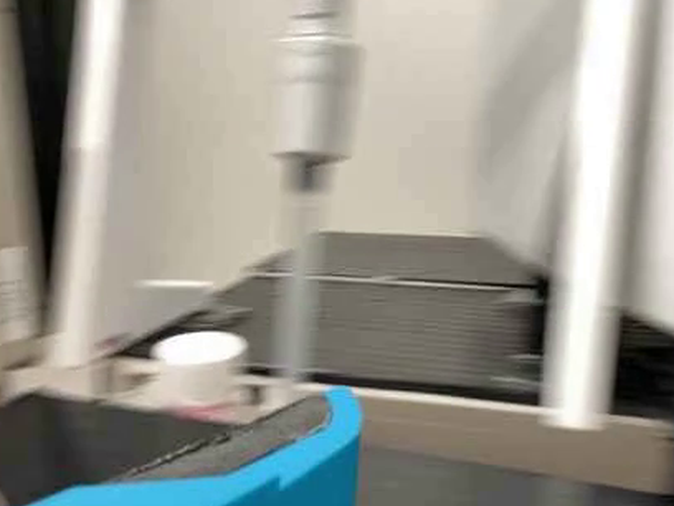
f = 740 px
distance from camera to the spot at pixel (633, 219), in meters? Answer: 0.372 m
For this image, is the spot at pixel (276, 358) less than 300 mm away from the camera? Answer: Nope
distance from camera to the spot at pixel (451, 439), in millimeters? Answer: 431 mm
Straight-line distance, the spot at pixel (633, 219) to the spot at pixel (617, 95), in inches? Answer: 2.4 in
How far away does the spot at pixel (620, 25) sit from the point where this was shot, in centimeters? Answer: 35.8 cm
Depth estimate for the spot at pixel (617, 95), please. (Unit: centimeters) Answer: 35.2 cm
